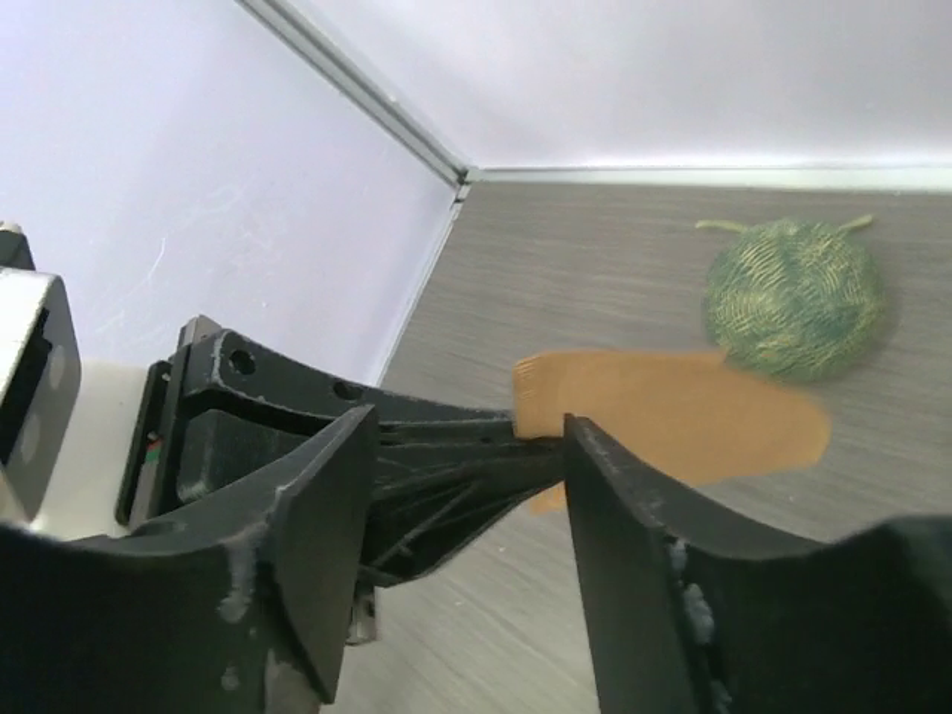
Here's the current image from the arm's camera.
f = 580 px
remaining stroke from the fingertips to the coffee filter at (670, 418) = 2.3 cm
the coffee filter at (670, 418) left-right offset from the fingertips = right 6.5 cm
